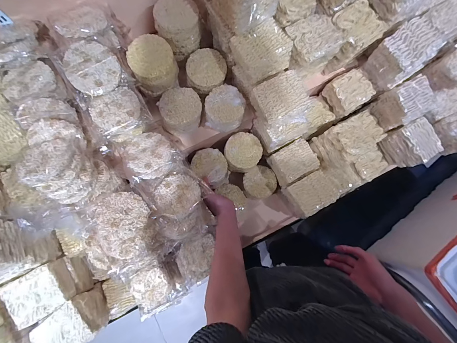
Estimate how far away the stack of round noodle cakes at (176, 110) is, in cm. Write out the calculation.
Endpoints: (180, 87), (180, 134)
True size ≈ 13.7 cm
Apparent size = 134 - 87 = 47 px
Focal length ≈ 240 px
Depth = focal length · true size / apparent size = 240 · 13.7 / 47 = 70.0 cm
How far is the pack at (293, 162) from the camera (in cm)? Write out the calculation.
Endpoints: (276, 176), (316, 154)
True size ≈ 14.8 cm
Apparent size = √((316 - 276)² + (176 - 154)²) = 46 px
Depth = focal length · true size / apparent size = 240 · 14.8 / 46 = 77.2 cm
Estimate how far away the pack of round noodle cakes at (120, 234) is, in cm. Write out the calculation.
Endpoints: (124, 191), (124, 276)
True size ≈ 20.8 cm
Apparent size = 276 - 191 = 85 px
Depth = focal length · true size / apparent size = 240 · 20.8 / 85 = 58.7 cm
